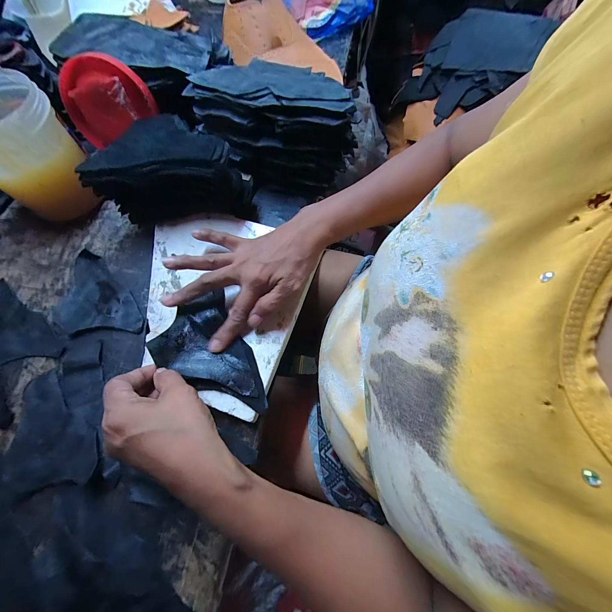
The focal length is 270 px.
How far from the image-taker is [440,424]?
139 millimetres

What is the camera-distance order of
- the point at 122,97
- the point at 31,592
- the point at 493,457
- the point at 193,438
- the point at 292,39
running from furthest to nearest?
1. the point at 292,39
2. the point at 122,97
3. the point at 31,592
4. the point at 193,438
5. the point at 493,457

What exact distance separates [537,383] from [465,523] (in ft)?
0.24

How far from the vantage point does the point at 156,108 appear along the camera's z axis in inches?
14.95

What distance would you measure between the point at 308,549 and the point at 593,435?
18.2 cm

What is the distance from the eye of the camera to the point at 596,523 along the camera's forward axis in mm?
101

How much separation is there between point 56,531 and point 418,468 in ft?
1.06

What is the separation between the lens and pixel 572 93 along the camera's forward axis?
120 mm

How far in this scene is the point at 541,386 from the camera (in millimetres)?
114

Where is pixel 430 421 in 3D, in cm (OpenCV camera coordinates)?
(6.6, 6.2, 14.4)

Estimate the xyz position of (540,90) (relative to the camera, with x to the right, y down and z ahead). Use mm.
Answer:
(122, -112, 141)

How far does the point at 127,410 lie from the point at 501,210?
26.4cm

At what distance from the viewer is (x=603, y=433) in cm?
10.7

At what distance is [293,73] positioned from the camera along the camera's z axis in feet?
1.13

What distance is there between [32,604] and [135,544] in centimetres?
8.7

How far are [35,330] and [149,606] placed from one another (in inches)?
12.05

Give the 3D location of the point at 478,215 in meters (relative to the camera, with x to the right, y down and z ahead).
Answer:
(0.092, -0.048, 0.144)

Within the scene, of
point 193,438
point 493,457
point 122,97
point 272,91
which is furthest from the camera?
point 122,97

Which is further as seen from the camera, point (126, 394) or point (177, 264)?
point (177, 264)

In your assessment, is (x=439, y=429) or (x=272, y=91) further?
(x=272, y=91)

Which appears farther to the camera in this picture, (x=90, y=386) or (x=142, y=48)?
(x=142, y=48)

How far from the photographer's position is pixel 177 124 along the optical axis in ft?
1.03

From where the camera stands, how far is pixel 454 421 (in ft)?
0.44
